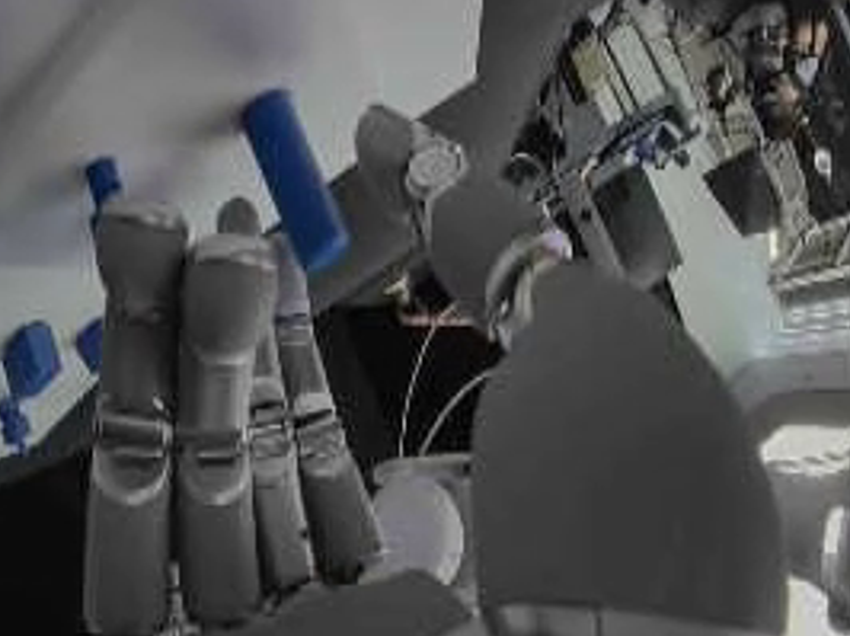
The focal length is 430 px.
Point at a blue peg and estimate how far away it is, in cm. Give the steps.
Location: (295, 180)
Opposite edges: (269, 192), (322, 169)
Size in the image = sqrt((322 - 269)^2 + (192 - 169)^2) = 58 px
Physical size ≈ 1.5 cm
Depth = focal length * physical size / size in the image = 430 * 1.5 / 58 = 11.1 cm
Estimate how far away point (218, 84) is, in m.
0.102
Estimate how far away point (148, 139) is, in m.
0.099
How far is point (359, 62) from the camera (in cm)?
13.8
